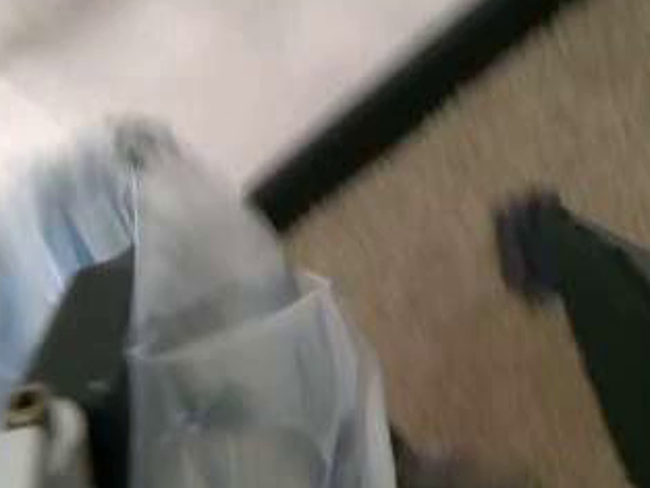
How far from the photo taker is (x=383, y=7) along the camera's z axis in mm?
424

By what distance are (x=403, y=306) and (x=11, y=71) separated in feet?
0.885

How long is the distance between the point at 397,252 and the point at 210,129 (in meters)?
0.145

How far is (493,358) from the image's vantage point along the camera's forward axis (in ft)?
1.360

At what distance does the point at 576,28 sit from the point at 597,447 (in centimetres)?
20.9

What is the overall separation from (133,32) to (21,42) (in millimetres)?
65

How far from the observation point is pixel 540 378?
15.44 inches

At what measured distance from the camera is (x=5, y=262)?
0.642 feet

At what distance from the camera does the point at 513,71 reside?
18.20 inches

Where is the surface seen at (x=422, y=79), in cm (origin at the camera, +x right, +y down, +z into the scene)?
(6.6, -8.3, 46.0)

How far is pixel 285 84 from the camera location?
44.7 centimetres

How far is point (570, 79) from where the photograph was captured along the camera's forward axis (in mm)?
446

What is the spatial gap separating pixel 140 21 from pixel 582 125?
0.918ft

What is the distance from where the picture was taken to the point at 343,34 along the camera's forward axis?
43.2 centimetres

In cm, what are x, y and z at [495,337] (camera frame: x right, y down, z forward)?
(10.5, 4.3, 41.8)

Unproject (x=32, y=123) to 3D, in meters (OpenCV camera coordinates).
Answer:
(-0.191, -0.059, 0.433)

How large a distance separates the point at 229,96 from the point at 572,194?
22.4 cm

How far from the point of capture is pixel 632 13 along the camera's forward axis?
0.435 meters
